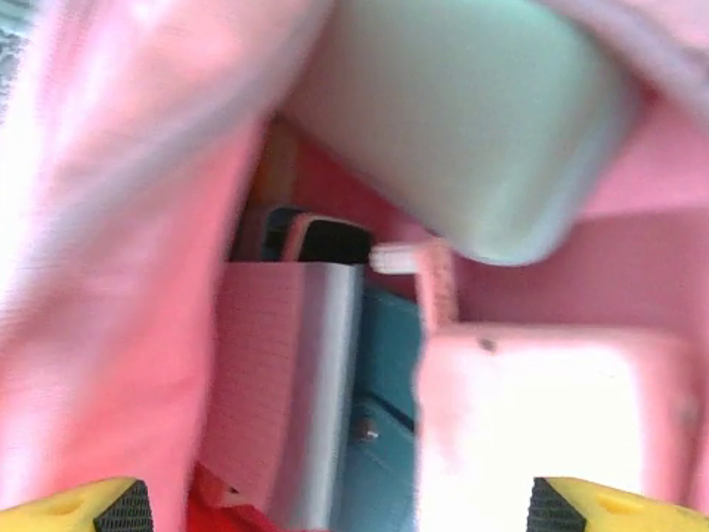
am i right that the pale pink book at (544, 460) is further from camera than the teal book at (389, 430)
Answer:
no
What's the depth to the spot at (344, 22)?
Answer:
around 20.2 centimeters
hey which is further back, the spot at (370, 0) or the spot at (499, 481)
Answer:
the spot at (370, 0)
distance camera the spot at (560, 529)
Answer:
around 8.1 centimeters
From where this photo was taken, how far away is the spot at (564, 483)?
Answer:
around 8.5 centimeters
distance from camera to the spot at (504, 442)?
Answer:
around 15.4 centimeters
